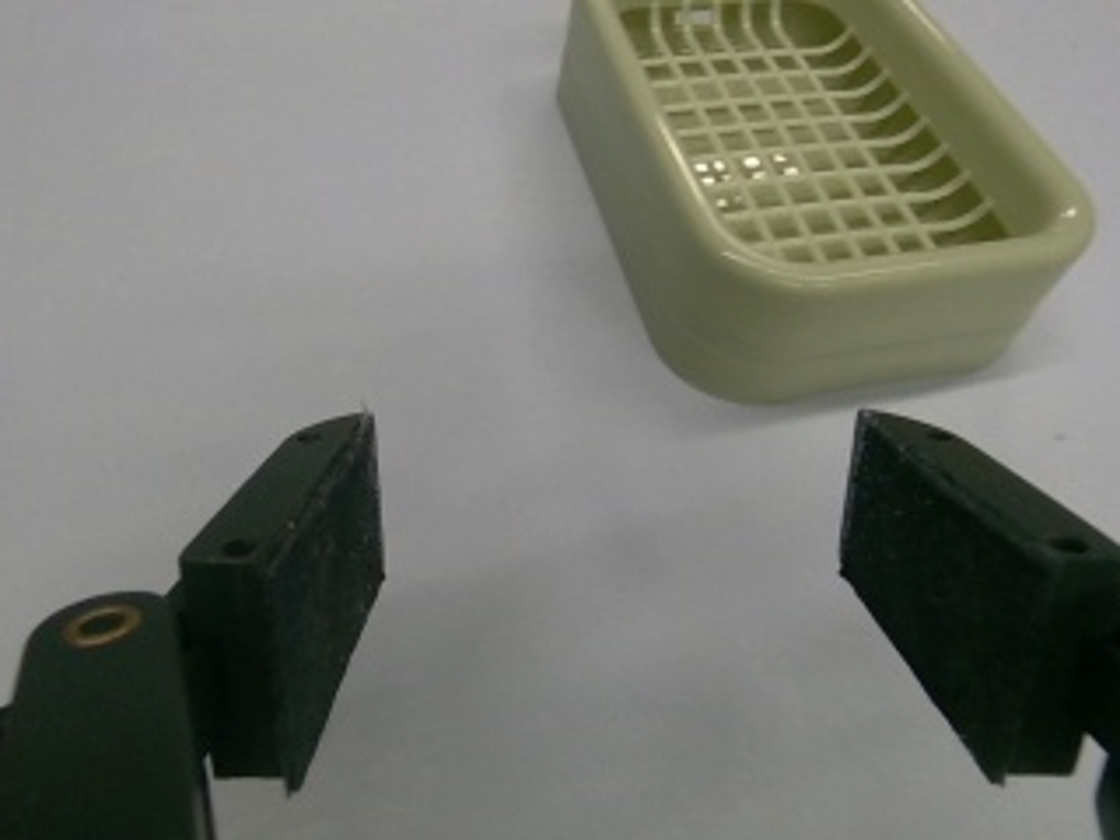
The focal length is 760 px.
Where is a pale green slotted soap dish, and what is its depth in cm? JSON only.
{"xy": [848, 211], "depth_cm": 16.8}
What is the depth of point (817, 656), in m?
0.128
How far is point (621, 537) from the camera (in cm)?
13.8
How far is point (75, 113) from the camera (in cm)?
19.4
